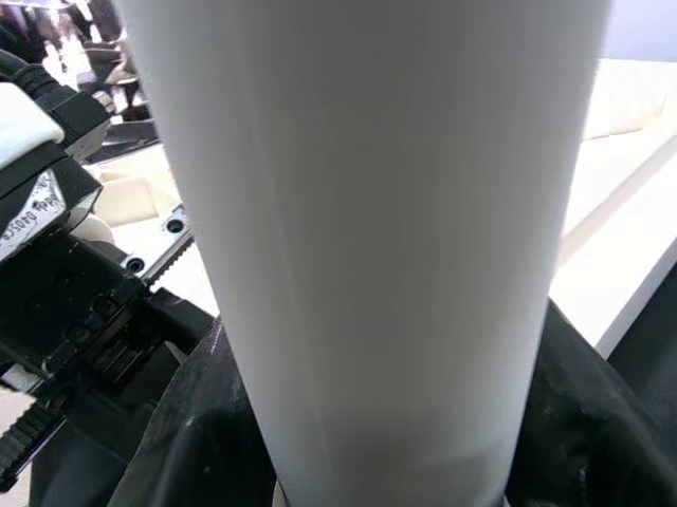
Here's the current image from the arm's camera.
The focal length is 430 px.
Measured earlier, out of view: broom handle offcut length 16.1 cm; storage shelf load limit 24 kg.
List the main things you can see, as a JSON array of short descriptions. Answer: ["large pale tapered object", "black gripper fingers", "black mechanical assembly", "toothed rail", "label with printed text", "bright white surfaces"]
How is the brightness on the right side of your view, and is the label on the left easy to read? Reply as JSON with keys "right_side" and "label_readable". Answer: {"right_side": "very bright, washed out", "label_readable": false}
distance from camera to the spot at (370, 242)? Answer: roughly 4.5 cm
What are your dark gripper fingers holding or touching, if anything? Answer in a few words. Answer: A large, smooth, pale tapered object
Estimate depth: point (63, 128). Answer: roughly 11.0 cm
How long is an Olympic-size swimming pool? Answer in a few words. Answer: 50 metres
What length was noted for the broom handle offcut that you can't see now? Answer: The broom handle offcut was noted as 16.1 cm long.
